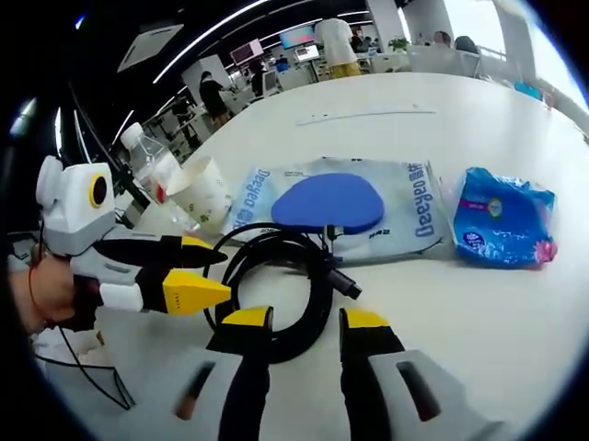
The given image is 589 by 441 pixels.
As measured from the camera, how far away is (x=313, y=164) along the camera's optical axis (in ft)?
0.75

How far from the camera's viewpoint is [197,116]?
127.34 inches

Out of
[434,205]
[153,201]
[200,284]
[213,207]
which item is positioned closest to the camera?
[200,284]

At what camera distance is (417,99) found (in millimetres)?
328

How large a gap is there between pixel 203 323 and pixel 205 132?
14.544 feet

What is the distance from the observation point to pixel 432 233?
12.3 cm

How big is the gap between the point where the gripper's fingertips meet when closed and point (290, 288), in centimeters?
3.3

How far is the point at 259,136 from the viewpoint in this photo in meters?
0.42

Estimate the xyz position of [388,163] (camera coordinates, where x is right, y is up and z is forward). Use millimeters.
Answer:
(92, 64, 189)

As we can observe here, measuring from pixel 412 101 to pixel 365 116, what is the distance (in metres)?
0.15

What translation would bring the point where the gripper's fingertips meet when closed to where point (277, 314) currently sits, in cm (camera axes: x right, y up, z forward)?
(-3.2, -1.6, 1.2)

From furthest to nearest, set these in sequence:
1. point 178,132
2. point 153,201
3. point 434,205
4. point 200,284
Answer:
1. point 178,132
2. point 153,201
3. point 434,205
4. point 200,284

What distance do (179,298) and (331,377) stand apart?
0.353ft

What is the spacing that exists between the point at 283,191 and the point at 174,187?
0.442ft

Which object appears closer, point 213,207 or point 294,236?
point 294,236

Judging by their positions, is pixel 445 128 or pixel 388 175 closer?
pixel 388 175

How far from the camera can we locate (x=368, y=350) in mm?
67

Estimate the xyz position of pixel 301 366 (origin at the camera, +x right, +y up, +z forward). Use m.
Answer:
(-0.001, -0.098, 0.107)

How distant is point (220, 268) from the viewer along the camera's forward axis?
0.19 metres

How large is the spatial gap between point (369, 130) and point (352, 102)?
19.3 centimetres

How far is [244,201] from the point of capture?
8.50 inches

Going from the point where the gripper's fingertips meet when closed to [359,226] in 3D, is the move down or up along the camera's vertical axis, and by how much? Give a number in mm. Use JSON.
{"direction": "up", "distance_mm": 53}

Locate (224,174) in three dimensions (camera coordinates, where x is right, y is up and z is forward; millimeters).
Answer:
(-154, 96, 347)

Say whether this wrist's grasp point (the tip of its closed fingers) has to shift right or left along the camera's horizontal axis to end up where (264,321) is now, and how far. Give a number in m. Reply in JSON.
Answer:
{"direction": "left", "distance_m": 0.030}

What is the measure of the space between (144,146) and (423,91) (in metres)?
0.62

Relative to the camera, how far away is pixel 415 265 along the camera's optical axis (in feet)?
0.41

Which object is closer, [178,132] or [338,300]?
[338,300]
